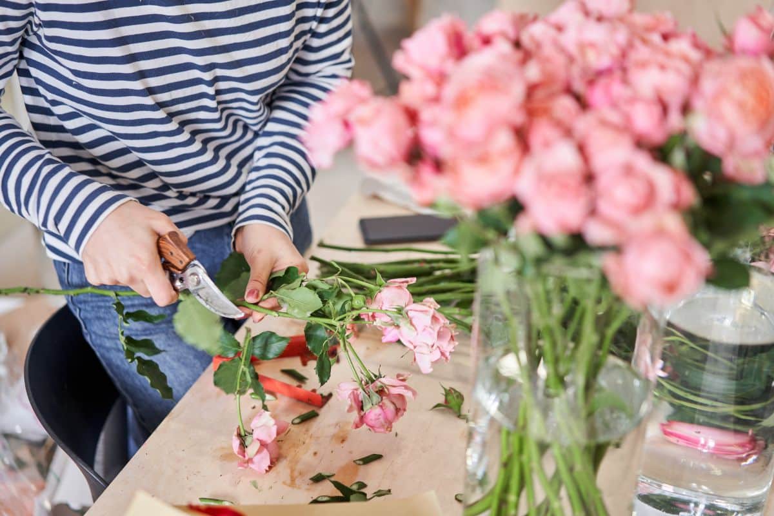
camera range to the black rectangular object:
5.3 ft
camera range to the blue jeans:
4.9 ft
camera range to the point at column 670, row 208:
2.8 ft
camera range to the point at column 32, row 368:
4.2 ft
